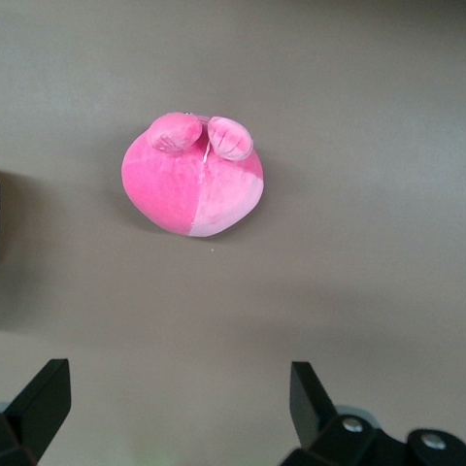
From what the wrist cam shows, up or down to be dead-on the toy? Up
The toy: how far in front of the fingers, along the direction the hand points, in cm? 28.6 cm
